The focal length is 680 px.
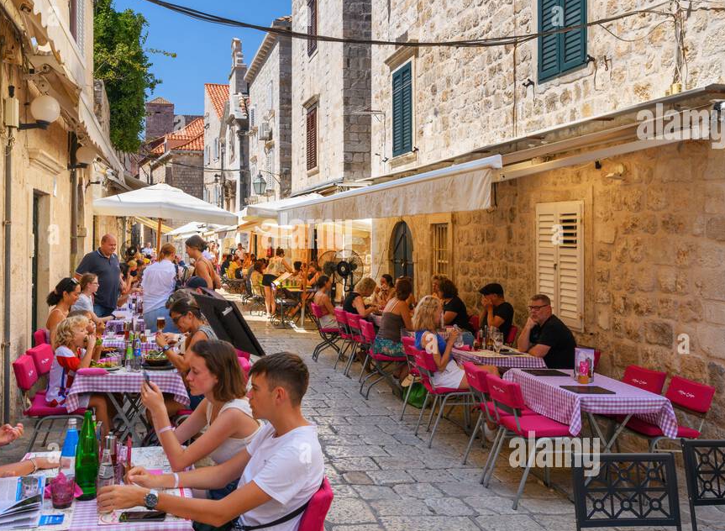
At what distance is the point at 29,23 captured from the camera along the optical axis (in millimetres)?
5519

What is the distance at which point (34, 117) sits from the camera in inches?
282

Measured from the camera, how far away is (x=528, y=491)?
19.0 feet

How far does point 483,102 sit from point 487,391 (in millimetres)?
5977

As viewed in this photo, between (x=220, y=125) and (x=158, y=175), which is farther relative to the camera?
(x=158, y=175)

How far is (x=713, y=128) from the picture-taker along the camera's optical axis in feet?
19.8

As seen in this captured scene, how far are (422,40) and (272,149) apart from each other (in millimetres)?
15649

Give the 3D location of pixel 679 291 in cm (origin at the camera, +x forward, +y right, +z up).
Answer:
(655, 290, -25)

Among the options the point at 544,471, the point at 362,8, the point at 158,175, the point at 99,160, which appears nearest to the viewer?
the point at 544,471

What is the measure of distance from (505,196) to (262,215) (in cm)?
657

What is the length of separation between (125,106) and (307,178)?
20.3 feet

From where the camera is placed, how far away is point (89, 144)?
1127 centimetres

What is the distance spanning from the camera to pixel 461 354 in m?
7.33

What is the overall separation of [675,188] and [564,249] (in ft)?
6.21

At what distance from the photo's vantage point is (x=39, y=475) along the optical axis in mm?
3134

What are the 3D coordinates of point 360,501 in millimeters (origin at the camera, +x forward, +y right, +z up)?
(5357, -19, -1852)

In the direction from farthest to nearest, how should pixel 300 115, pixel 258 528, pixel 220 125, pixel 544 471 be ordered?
pixel 220 125 > pixel 300 115 > pixel 544 471 > pixel 258 528

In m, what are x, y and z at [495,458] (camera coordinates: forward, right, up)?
(6.04, 1.15, -1.68)

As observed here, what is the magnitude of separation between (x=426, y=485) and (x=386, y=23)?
38.9 ft

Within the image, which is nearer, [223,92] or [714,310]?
[714,310]

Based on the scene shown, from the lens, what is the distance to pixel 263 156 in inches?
1200

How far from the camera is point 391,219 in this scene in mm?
15030

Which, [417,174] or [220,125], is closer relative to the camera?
[417,174]
